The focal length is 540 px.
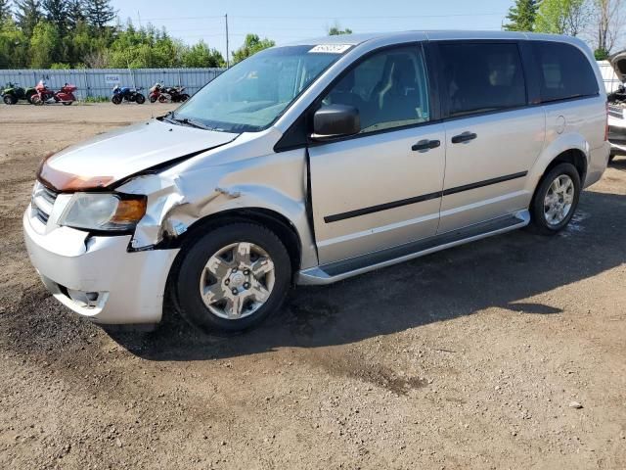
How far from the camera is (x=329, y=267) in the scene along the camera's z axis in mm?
3748

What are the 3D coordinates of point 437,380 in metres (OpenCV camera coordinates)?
(0.70, 0.81, 3.02)

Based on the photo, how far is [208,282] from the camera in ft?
10.8

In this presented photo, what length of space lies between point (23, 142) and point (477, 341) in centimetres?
1191

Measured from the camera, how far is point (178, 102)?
29.5 metres

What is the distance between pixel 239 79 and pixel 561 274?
3079mm

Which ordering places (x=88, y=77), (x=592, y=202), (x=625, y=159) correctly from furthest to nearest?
1. (x=88, y=77)
2. (x=625, y=159)
3. (x=592, y=202)

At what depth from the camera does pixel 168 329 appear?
353cm

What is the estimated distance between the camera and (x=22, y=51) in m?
59.3

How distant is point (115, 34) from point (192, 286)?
82.4m

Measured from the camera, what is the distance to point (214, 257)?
3242mm

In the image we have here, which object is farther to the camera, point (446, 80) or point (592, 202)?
point (592, 202)

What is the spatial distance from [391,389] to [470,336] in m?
0.82

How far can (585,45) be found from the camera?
536cm

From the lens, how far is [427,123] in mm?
3986

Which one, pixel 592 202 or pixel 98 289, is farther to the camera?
pixel 592 202

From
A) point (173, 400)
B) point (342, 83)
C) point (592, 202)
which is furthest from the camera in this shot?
point (592, 202)

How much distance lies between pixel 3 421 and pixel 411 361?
2.19m

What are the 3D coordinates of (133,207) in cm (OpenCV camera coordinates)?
(-100, -15, 299)

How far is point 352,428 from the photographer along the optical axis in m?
2.63

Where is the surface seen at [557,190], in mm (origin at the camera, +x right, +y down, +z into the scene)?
(2356, -430, 5203)

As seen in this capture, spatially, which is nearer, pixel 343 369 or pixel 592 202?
pixel 343 369

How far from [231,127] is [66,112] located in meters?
22.1
